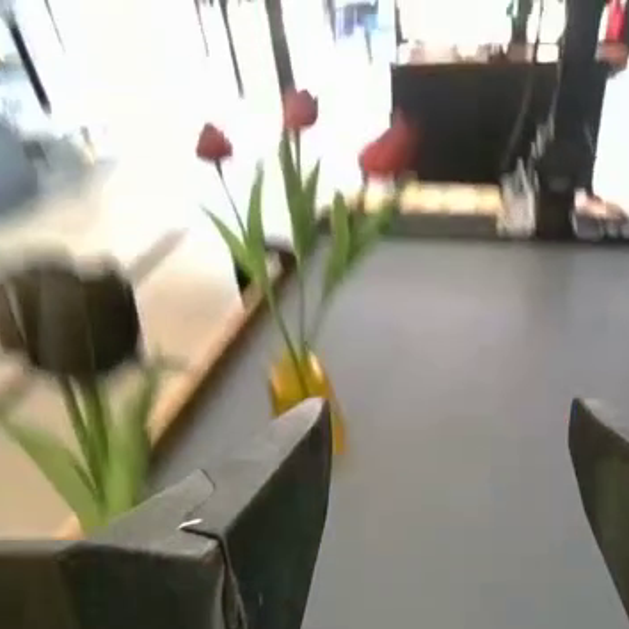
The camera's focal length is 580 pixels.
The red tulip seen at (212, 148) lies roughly forty-four centimetres from the fingertips.
